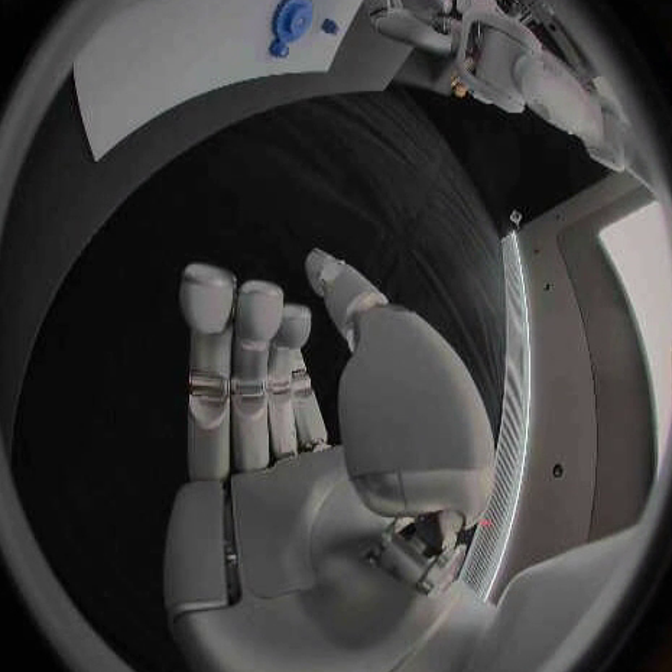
Q: Say how far point (405, 195) is from point (416, 210). Give it in m.
A: 0.105
Q: Distance from point (427, 211) to point (386, 146)? Give it in m.
A: 0.440
Q: Quick one: depth of point (399, 204)? Give it in m.
A: 0.966
Q: From the camera, how far is point (427, 211)? Give it in m.
A: 1.117
Q: At what distance from the camera does point (416, 210) appear? Give it in m.
A: 1.053
Q: Give the depth of point (405, 195) relative to the camera. Give it in m.
A: 1.017
Q: Is point (386, 146) in excess of 0.8 metres from the lens? Reply YES or NO.
A: YES
